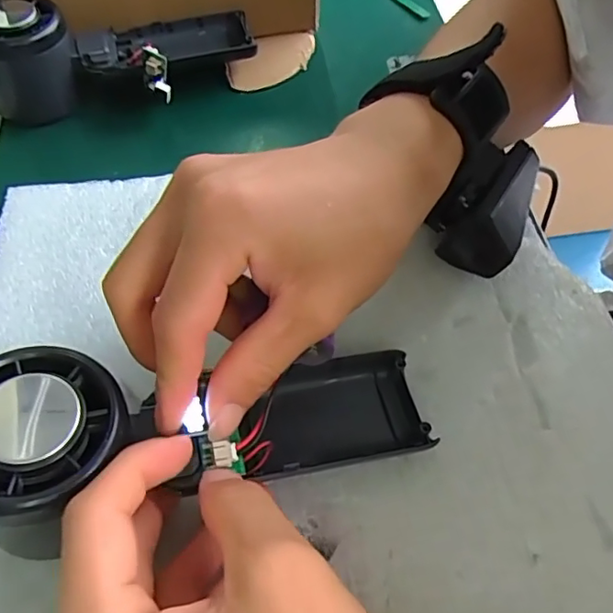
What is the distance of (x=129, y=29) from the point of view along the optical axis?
356 mm

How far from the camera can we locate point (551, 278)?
0.27 m

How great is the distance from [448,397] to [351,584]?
82mm

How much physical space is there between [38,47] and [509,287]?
27.9 cm

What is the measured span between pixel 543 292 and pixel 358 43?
230mm

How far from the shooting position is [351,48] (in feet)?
1.28

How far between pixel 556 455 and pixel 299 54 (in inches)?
11.61

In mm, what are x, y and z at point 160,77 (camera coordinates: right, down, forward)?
(-86, -134, 327)

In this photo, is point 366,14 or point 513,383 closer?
point 513,383

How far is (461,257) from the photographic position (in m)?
0.26

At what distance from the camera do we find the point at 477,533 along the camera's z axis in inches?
8.08

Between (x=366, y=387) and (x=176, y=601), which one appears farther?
(x=366, y=387)

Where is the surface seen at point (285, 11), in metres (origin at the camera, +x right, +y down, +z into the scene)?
(-0.014, -0.194, 0.370)

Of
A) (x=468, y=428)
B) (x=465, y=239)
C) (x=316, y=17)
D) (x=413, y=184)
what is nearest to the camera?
(x=413, y=184)

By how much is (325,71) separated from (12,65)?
0.19 m

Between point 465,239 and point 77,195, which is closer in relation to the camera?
point 465,239

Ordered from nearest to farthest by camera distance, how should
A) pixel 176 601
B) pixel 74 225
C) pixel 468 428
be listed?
pixel 176 601 → pixel 468 428 → pixel 74 225

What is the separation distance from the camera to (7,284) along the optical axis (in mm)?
262

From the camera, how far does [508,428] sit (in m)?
0.23

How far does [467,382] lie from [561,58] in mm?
186

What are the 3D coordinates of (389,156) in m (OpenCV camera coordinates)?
(0.029, -0.053, 0.201)

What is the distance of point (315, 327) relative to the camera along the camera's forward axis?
188 mm

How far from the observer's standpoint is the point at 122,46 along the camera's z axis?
347 mm
